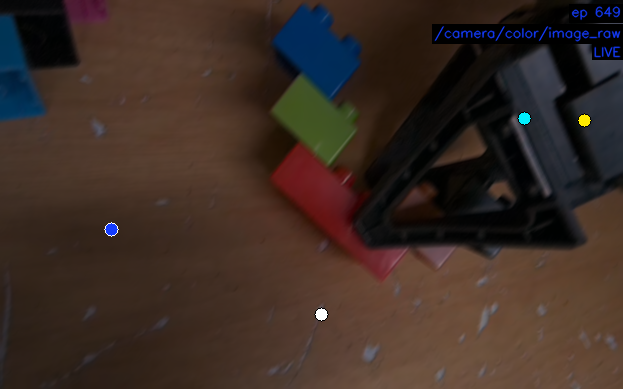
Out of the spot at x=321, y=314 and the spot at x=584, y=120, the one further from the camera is the spot at x=321, y=314.
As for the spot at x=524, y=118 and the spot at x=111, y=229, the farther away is the spot at x=111, y=229.
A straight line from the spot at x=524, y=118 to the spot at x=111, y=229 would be 16 cm long.
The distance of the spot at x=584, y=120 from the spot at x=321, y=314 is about 13 cm.
